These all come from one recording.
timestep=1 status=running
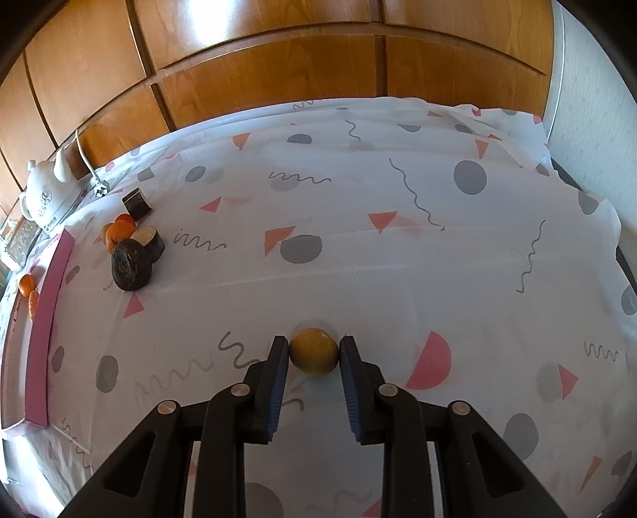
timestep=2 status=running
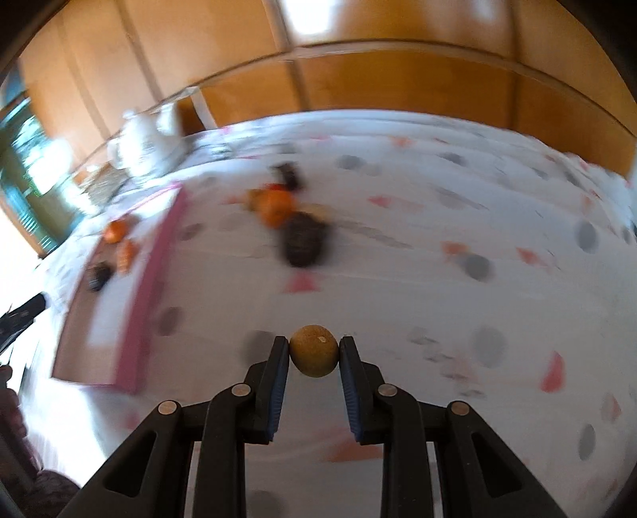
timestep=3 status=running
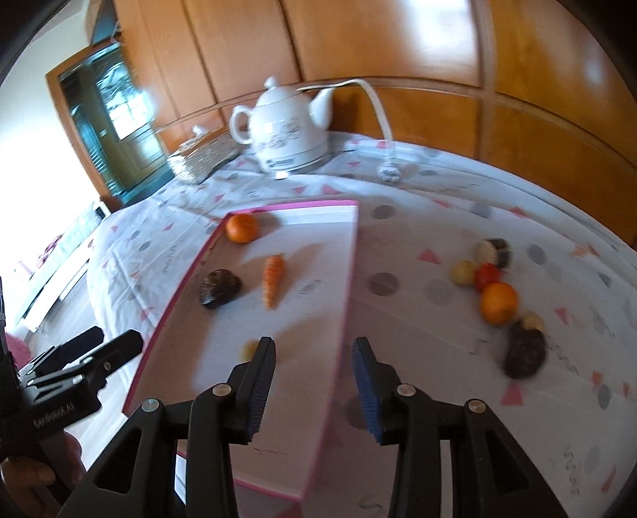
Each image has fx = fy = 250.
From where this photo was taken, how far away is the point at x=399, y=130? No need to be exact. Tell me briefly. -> Close to 383 mm.
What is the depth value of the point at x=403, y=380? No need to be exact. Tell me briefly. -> 171 mm.
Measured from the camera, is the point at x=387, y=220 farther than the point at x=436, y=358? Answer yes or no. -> Yes.
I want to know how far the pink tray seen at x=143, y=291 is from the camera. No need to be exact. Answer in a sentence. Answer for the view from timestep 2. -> It's 199 mm away.
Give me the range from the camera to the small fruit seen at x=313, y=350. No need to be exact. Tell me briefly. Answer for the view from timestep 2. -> Roughly 107 mm from the viewpoint.
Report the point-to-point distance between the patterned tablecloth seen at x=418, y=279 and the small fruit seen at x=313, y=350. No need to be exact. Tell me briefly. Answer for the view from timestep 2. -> Around 112 mm.
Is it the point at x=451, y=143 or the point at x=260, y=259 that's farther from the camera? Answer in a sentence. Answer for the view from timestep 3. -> The point at x=451, y=143 lies farther out.
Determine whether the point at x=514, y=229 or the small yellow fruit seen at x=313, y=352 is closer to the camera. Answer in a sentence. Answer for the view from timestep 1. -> The small yellow fruit seen at x=313, y=352 is closest.
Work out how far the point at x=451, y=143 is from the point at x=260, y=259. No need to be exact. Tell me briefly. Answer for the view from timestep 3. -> Best guess: 377 mm.
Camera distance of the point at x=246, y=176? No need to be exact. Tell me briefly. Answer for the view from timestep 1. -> 246 mm, roughly.
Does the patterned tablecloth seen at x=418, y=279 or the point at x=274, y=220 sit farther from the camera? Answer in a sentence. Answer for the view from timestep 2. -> The point at x=274, y=220 is further away.
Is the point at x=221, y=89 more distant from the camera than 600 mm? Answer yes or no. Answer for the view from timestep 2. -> No.
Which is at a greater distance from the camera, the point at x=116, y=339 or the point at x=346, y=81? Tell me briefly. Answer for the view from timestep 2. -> The point at x=346, y=81, by depth.
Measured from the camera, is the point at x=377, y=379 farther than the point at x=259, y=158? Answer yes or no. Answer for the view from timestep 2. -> No.
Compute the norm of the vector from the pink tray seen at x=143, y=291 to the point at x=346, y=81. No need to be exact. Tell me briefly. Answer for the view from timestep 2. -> Roughly 431 mm in a straight line.
